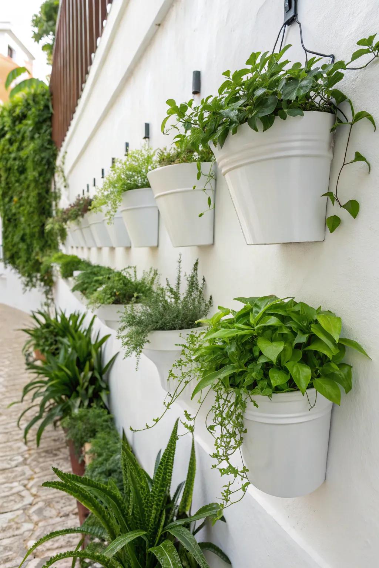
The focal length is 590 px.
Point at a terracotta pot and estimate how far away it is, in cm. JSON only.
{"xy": [78, 471], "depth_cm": 218.1}
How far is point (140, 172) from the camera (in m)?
1.520
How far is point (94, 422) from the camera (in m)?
2.253
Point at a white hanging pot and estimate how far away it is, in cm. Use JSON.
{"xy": [280, 178], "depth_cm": 91.2}
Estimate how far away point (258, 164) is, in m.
0.924
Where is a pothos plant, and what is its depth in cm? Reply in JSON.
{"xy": [259, 368], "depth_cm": 89.2}
